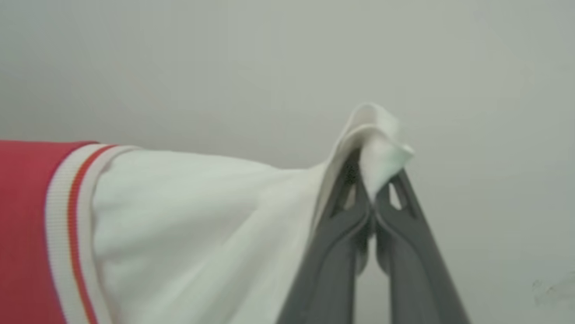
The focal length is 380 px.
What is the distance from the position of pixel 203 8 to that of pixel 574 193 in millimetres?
437

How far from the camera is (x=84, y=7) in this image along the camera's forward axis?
381 millimetres

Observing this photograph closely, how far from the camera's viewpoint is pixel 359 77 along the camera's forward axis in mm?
368

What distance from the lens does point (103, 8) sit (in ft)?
1.240

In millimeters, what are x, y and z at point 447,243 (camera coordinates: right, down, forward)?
(186, 97, 428)

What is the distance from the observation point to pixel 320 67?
0.371 m

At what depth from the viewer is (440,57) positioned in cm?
34.4

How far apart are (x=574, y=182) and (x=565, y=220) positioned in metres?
0.045

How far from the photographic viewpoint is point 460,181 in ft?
1.299

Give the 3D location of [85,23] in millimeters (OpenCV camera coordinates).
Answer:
(-187, -130, 388)

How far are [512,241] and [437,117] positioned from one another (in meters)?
0.175

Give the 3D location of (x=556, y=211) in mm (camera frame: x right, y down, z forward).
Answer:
(303, 58, 383)

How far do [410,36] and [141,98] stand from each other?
0.273 m

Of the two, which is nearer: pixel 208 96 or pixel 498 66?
pixel 498 66

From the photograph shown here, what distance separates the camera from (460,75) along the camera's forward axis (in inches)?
13.73

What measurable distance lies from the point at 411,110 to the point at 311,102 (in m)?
0.104

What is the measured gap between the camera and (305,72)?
0.375m

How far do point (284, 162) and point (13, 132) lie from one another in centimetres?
28.4

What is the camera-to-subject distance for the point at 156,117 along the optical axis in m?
0.420

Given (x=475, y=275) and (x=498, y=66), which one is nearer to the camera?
(x=498, y=66)
